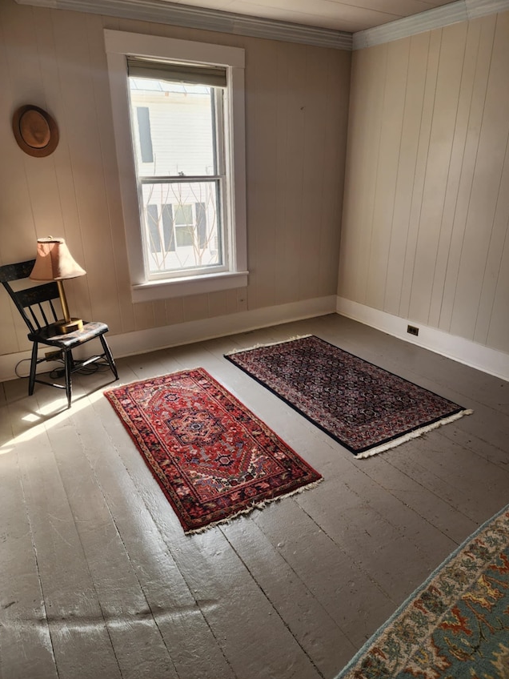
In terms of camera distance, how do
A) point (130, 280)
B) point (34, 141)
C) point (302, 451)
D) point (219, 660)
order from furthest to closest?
point (130, 280) > point (34, 141) > point (302, 451) > point (219, 660)

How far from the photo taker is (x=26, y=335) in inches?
133

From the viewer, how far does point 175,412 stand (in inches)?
115

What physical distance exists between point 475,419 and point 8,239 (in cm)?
332

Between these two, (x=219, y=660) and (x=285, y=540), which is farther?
(x=285, y=540)

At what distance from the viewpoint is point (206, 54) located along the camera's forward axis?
134 inches

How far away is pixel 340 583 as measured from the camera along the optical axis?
1734mm

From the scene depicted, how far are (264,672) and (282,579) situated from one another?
1.17 ft

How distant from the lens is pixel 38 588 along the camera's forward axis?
1715 mm

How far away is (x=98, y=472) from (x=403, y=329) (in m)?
2.93

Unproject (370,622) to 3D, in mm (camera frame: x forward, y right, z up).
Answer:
(1584, 408, -991)

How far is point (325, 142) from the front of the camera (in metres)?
4.25

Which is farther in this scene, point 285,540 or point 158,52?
point 158,52

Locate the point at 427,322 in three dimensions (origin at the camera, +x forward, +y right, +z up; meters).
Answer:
(3.92, 1.50, 0.15)

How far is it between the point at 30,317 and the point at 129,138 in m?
1.52

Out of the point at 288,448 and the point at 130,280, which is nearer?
the point at 288,448

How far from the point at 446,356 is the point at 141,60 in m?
3.26

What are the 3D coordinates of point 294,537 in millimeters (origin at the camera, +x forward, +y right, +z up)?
(1951, 174, -855)

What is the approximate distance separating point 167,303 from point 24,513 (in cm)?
213

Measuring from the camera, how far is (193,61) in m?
3.39

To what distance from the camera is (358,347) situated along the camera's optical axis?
3984 millimetres

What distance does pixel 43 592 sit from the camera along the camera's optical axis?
5.58 feet

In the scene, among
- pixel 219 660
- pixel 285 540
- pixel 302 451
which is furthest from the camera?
pixel 302 451
